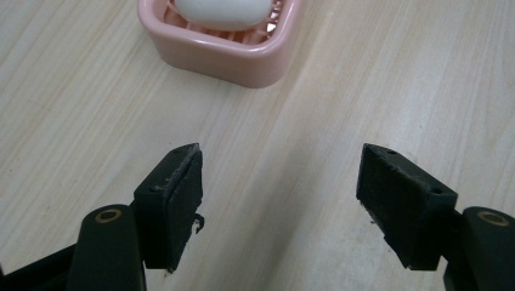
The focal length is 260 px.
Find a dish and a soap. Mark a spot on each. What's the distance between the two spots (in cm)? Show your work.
Dish: pixel (232, 57), depth ≈ 13.7 cm
Soap: pixel (221, 13), depth ≈ 13.1 cm
Difference in the image plane ≈ 2.1 cm
Depth difference = 13.7 - 13.1 = 0.6 cm
Total distance = √(difference in the image plane² + depth difference²) = √(2.1² + 0.6²) = 2.2 cm
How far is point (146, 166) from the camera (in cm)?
15.4
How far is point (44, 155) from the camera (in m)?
0.157
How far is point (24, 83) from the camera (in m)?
0.167
